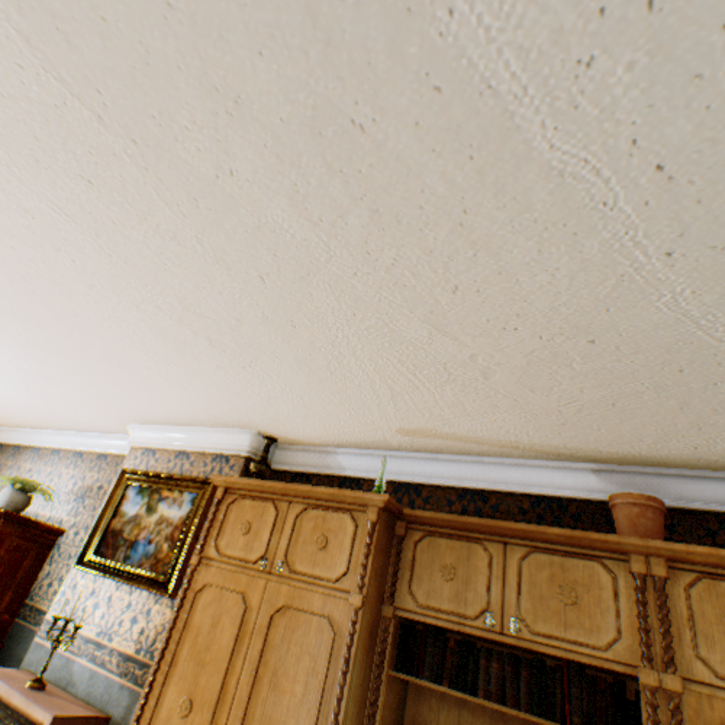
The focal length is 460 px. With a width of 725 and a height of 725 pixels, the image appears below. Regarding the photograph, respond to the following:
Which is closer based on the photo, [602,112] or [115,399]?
[602,112]

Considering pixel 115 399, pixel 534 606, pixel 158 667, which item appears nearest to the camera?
pixel 534 606

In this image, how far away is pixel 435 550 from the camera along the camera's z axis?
300 centimetres

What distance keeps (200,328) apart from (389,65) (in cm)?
210

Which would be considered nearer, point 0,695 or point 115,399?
point 0,695

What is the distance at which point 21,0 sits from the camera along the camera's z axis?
4.36ft

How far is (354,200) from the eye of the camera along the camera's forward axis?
178 centimetres

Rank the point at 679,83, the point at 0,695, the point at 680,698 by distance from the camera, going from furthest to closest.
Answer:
the point at 0,695 → the point at 680,698 → the point at 679,83

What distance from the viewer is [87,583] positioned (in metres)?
4.45

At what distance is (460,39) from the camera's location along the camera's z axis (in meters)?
1.22

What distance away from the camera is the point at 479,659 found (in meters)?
2.71

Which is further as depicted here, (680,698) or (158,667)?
(158,667)

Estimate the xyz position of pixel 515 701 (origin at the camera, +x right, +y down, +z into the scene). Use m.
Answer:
(0.76, 1.70, 2.56)

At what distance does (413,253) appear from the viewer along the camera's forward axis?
6.46 feet

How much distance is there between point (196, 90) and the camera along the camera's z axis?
1.49 meters

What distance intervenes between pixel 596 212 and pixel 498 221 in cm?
32

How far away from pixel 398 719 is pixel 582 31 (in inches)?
133

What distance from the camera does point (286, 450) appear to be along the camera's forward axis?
461cm

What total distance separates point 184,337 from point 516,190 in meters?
2.35

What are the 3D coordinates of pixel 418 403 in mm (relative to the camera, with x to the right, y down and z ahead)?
(367, 267, 3209)

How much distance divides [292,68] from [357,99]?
0.73 feet

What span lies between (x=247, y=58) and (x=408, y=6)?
52cm

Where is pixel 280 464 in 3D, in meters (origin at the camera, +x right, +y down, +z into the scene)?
(-0.82, 0.99, 4.62)
